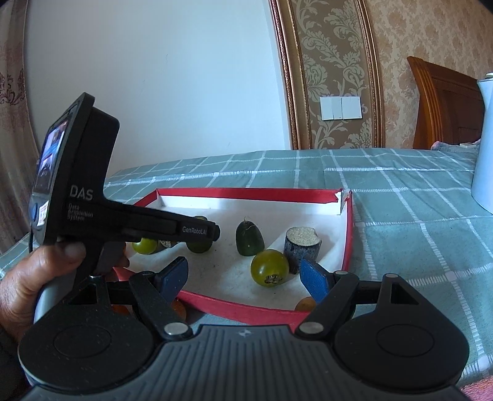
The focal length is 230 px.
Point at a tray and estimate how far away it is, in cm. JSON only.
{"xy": [246, 194], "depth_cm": 33.0}
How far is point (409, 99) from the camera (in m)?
0.772
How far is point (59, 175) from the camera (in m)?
0.088
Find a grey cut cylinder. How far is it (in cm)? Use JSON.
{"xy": [302, 247], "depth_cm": 19.8}
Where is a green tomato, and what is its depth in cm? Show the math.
Pixel: (270, 267)
Endpoints: (250, 268), (289, 268)
Span in the image = 289 - 250 = 39 px
True span ≈ 3.4 cm
Depth = focal length · true span / span in the image = 230 · 3.4 / 39 = 20.1 cm
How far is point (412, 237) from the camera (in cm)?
22.0
